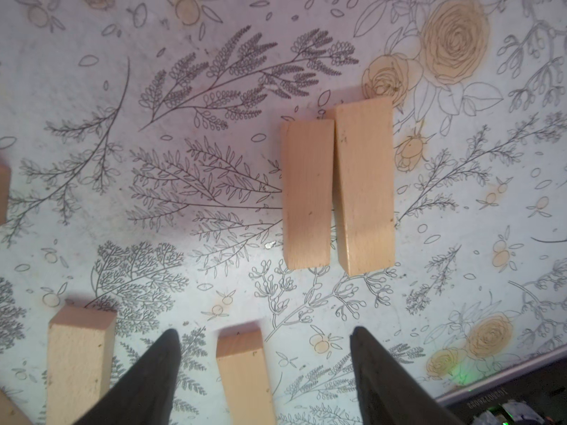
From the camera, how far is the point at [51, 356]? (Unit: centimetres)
12.7 centimetres.
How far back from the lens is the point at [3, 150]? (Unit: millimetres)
106 millimetres.
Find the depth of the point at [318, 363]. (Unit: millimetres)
184 millimetres.
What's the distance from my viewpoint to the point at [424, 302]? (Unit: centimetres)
18.5 centimetres.
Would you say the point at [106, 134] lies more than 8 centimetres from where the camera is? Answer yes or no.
Yes.
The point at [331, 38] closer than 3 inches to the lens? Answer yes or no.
No.
